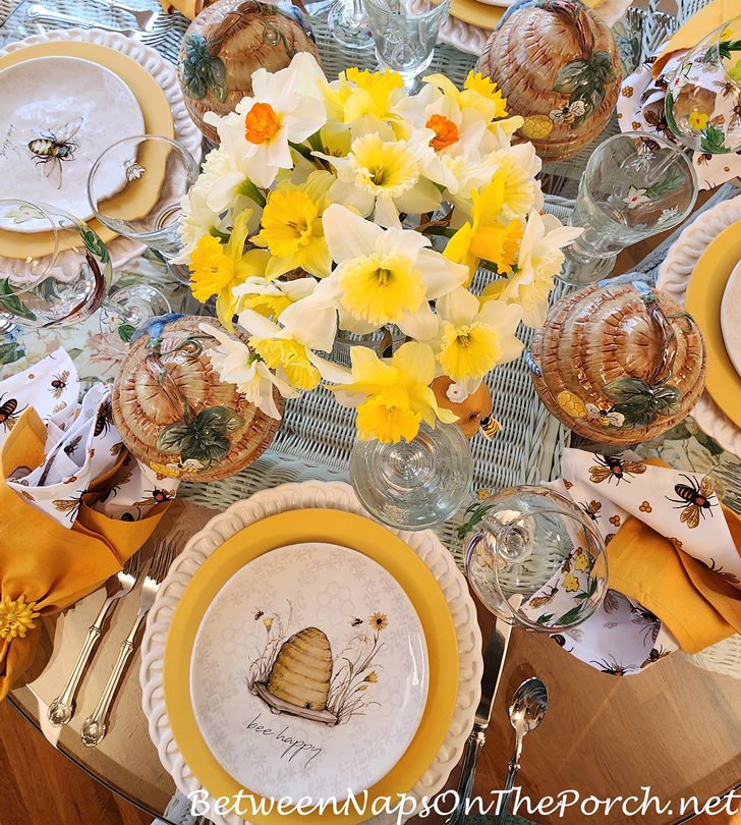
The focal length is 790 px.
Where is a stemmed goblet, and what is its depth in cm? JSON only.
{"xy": [145, 193], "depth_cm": 71.0}
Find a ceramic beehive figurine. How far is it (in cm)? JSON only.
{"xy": [619, 363], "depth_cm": 59.3}
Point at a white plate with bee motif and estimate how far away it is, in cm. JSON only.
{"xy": [308, 672], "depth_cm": 67.2}
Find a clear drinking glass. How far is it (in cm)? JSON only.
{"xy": [626, 201], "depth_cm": 69.6}
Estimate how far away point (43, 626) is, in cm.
70.8
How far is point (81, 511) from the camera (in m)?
0.66
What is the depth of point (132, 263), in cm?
74.0
